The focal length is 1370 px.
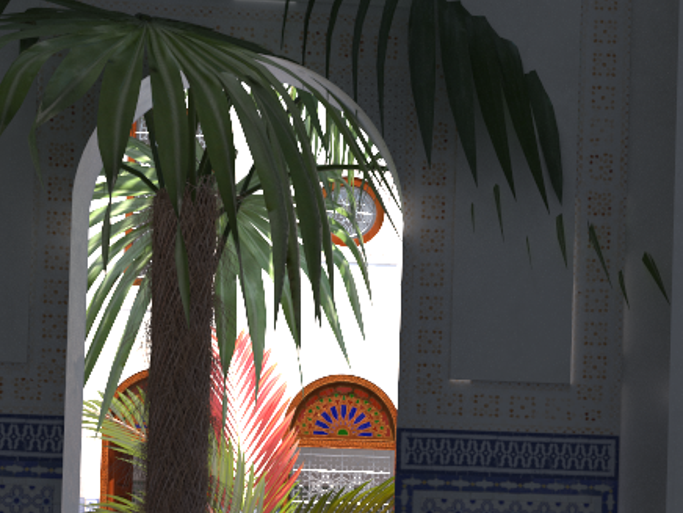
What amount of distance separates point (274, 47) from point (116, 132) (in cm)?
69

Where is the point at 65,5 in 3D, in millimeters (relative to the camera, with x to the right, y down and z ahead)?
(-526, -469, 2900)

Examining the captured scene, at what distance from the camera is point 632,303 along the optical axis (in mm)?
2932

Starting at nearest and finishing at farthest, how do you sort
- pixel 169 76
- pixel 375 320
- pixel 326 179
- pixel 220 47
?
pixel 169 76 → pixel 220 47 → pixel 326 179 → pixel 375 320

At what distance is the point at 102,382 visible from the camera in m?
7.60

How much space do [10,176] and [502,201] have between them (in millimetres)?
1016

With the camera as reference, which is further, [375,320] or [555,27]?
[375,320]

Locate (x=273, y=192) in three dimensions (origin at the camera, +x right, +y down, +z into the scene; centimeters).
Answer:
(-12, -11, 253)

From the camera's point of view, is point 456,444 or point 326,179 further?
point 326,179

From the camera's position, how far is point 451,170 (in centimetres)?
299

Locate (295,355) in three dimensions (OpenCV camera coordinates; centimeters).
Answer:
(-25, 53, 759)

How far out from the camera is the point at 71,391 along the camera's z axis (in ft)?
9.26

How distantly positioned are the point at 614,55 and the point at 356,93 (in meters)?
0.57

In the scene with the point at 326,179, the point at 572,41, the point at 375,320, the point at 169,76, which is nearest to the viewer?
the point at 169,76

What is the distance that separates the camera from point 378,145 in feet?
9.72

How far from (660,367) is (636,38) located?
71cm

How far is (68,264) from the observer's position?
9.79 ft

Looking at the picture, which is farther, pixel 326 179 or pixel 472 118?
pixel 326 179

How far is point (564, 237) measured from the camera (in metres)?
2.95

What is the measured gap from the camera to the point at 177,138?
2.48m

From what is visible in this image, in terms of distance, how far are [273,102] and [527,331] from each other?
2.31 ft

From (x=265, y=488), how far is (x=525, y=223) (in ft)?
12.6

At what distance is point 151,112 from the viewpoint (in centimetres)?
332
